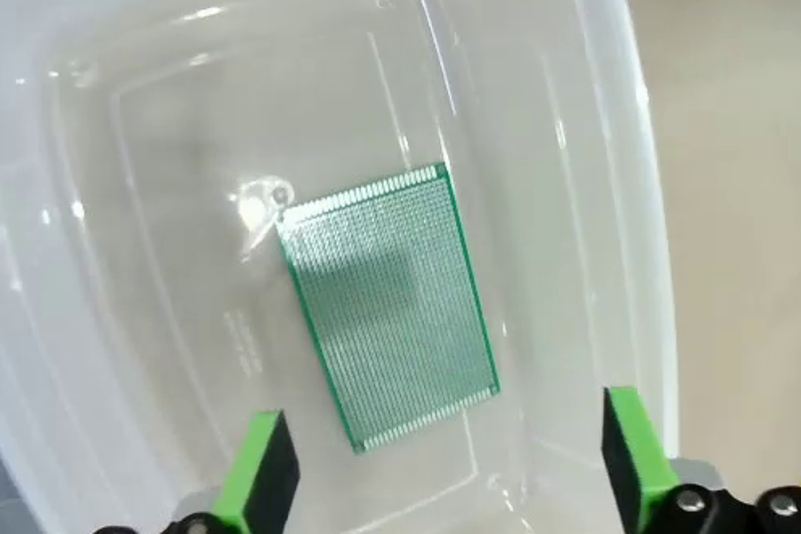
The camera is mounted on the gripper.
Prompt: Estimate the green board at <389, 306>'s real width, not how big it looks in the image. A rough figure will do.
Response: Approx. 8 cm.

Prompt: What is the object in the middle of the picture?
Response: a green perforated circuit board

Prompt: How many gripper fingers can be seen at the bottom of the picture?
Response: two

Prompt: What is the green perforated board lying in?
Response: a clear plastic bin

